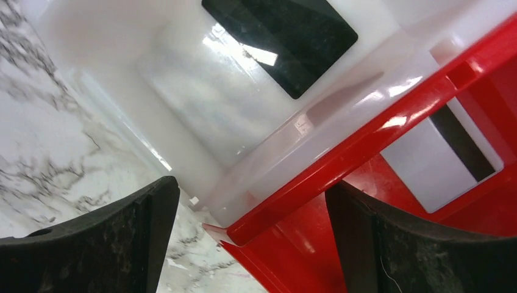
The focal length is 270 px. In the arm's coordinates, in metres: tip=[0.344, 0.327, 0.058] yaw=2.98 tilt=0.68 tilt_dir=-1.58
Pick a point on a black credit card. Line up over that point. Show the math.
Black credit card: at (293, 33)
Spot straight below the gripper: (250, 181)
Error right in the picture ≈ 0.023 m
Error up in the picture ≈ 0.085 m
Picture right, in the arm's axes = (cos(yaw), sin(yaw)) = (cos(2.98), sin(2.98)) = (-0.987, 0.161)
Picture up, in the arm's axes = (-sin(yaw), cos(yaw)) = (-0.161, -0.987)
Move = error right * picture right + error up * picture up = 0.023 * (-0.987, 0.161) + 0.085 * (-0.161, -0.987) = (-0.036, -0.080) m
New position = tip + move = (0.344, 0.327) + (-0.036, -0.080) = (0.308, 0.247) m
Length of the move = sqrt((-0.036)^2 + (-0.080)^2) = 0.088 m
Lined up before moving (within 0.02 m)? 0.088 >= 0.02, so no
